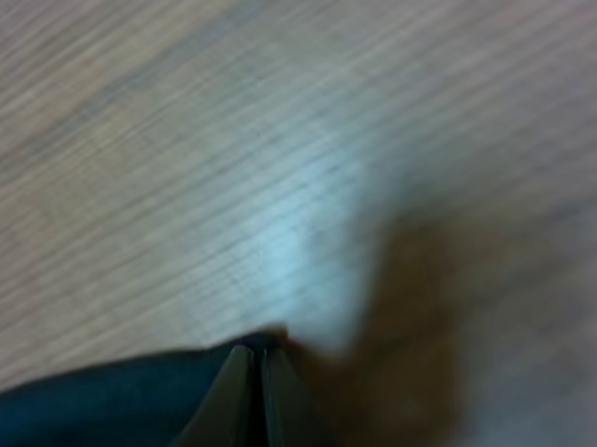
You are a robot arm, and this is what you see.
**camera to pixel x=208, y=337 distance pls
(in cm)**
10.9 cm

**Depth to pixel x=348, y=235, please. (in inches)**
4.1 in

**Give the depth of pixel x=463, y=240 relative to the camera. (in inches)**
4.0 in

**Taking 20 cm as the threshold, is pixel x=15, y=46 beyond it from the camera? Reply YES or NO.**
NO

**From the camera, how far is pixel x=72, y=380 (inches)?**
4.3 in

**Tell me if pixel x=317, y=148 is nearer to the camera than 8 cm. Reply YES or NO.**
NO

